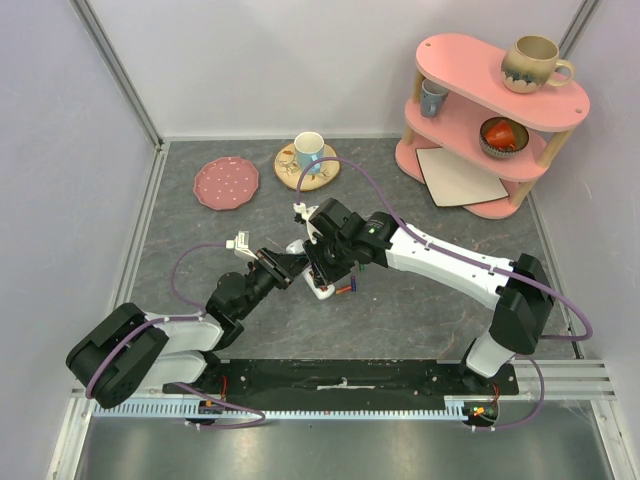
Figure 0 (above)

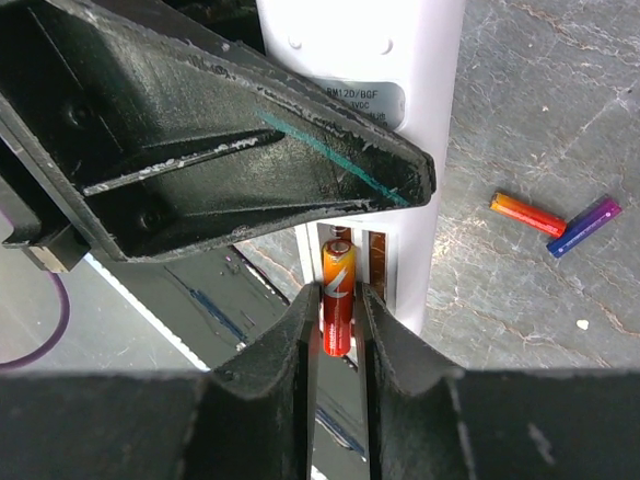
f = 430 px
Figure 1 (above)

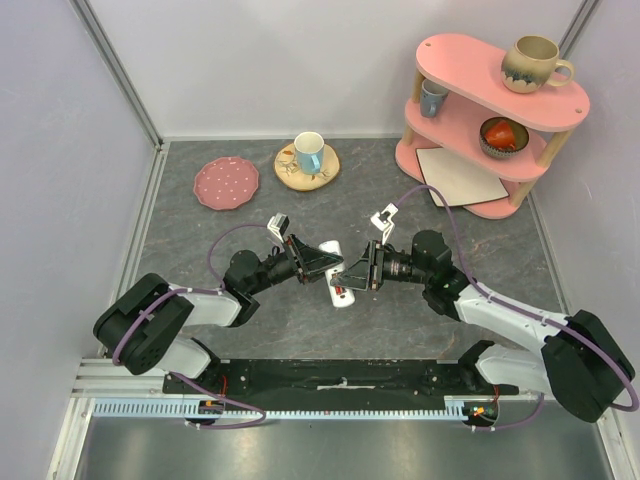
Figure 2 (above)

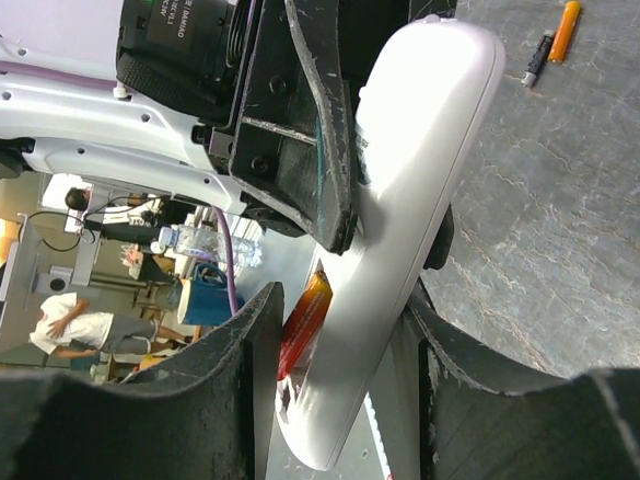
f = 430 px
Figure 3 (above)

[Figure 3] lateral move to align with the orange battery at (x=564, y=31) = 169 millimetres right.
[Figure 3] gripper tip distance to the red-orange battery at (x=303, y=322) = 21 millimetres.
